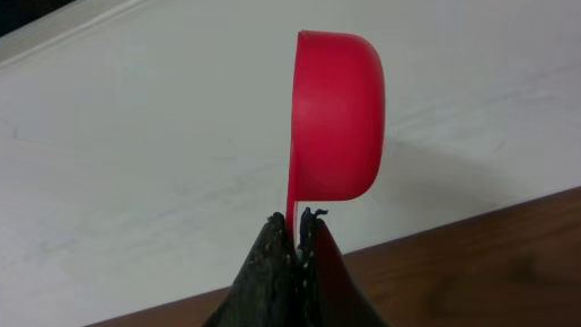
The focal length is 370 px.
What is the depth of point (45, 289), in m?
0.485
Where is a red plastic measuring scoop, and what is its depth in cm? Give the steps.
Location: (337, 112)
Opposite edges: (291, 135), (382, 140)
Size in pixels = sqrt((382 - 291)**2 + (140 - 135)**2) = 91 px
True size ~ 2.5 cm
Depth = focal length * true size / size in pixels = 370 * 2.5 / 91 = 10.2 cm
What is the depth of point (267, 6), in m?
0.326
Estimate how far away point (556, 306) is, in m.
0.315
